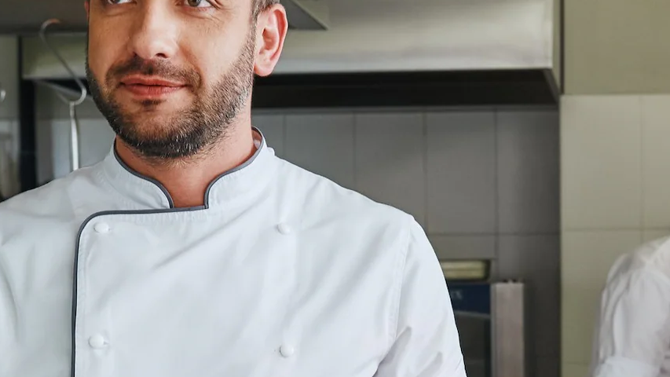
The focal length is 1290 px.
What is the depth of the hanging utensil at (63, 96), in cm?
327.4
